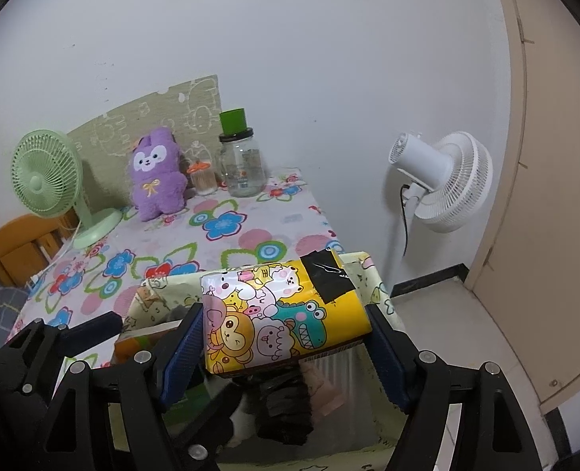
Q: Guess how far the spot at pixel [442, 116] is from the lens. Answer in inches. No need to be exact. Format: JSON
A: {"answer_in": 24}
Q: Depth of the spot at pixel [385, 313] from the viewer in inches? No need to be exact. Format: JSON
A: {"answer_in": 6}
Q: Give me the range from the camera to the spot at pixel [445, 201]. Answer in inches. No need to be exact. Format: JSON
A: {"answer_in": 20}
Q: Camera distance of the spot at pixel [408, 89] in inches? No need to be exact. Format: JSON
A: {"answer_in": 22}
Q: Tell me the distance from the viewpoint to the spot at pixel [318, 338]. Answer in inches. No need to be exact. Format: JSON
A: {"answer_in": 4}
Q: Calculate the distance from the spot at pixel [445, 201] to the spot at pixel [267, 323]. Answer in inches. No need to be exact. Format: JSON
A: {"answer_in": 23}
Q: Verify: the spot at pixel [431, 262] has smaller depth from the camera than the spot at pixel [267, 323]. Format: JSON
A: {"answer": false}
